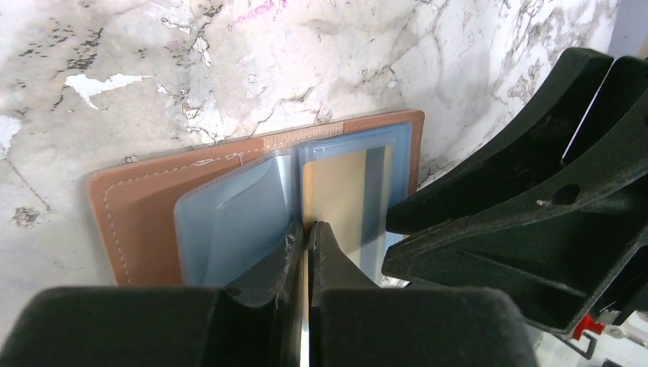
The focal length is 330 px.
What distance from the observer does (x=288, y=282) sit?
8.2cm

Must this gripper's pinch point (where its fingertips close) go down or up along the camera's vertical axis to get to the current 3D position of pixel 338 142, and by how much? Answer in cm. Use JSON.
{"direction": "up", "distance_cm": 4.0}

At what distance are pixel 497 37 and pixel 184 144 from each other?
0.232m

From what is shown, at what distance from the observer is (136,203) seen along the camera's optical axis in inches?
4.09

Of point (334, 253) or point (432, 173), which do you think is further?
point (432, 173)

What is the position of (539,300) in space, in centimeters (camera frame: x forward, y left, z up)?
(14.4, -9.3, -4.9)

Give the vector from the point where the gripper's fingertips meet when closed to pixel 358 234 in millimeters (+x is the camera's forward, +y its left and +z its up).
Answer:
(27, -24, -6)

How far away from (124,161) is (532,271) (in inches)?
6.16

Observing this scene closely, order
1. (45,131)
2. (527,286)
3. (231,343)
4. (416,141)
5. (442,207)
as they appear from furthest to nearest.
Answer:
1. (416,141)
2. (442,207)
3. (527,286)
4. (45,131)
5. (231,343)

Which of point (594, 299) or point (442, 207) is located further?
point (442, 207)

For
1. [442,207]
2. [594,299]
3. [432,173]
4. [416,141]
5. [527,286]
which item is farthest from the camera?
[432,173]

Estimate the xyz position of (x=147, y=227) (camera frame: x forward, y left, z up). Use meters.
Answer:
(0.108, 0.059, -0.013)

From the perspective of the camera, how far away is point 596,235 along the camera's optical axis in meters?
0.124

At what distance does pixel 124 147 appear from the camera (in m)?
0.100

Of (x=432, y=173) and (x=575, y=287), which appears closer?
(x=575, y=287)

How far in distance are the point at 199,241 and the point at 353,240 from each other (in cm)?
8.2

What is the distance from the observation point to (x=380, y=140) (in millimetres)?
171

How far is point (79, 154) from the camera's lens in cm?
9.3

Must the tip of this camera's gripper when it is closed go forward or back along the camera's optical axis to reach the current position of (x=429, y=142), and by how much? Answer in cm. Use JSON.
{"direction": "forward", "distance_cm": 6.5}

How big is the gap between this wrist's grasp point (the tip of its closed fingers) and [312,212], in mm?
8

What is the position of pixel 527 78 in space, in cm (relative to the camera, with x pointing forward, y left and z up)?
(29.7, -18.2, 9.9)

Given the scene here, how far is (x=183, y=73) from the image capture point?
0.343 feet

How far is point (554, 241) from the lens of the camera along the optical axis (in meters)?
0.131

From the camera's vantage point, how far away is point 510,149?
0.152m

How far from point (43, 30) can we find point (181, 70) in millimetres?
33

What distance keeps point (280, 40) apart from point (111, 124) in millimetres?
65

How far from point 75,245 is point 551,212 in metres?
0.156
